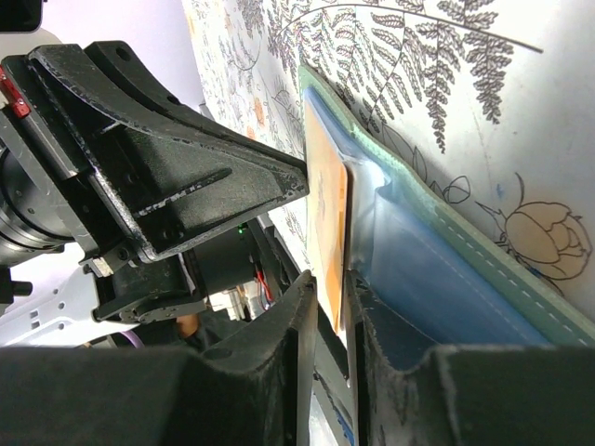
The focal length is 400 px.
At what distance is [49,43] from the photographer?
0.665 feet

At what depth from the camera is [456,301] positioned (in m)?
0.094

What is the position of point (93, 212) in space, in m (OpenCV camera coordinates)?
(-0.094, -0.005, 0.195)

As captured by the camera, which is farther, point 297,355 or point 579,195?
point 297,355

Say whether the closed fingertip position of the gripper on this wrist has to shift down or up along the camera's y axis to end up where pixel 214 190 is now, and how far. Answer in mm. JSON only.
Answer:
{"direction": "up", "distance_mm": 35}

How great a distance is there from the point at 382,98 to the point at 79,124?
13.3 centimetres

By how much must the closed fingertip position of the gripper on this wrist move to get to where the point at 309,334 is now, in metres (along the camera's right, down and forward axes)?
(-0.009, 0.015, -0.022)

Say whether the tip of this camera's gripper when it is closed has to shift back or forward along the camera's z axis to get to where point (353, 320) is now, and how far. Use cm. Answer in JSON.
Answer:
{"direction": "back", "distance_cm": 3.7}

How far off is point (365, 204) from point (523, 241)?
54 mm

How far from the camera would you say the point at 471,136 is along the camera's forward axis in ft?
0.275

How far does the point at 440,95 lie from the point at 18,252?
0.243 metres

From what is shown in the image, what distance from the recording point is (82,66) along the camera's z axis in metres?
0.179

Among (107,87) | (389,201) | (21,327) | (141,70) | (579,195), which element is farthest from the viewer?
(21,327)

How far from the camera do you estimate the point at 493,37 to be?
0.071 metres

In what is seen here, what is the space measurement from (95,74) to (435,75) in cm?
15.2

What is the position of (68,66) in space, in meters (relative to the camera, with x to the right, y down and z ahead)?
(-0.093, -0.064, 0.173)

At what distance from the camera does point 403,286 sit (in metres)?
0.115

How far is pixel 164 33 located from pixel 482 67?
0.582 meters

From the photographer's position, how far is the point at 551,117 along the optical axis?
0.064 m

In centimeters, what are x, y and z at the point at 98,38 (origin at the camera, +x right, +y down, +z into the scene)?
(-25.8, -24.0, 54.6)

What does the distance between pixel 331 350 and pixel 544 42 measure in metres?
0.238

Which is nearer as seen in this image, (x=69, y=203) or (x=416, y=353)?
(x=416, y=353)

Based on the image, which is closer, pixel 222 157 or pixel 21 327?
pixel 222 157

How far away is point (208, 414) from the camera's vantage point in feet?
0.142

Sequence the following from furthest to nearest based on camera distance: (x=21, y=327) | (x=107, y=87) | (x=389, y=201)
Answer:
(x=21, y=327) > (x=107, y=87) > (x=389, y=201)

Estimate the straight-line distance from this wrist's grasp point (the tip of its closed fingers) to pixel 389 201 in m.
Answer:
0.046

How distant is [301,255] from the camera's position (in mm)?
270
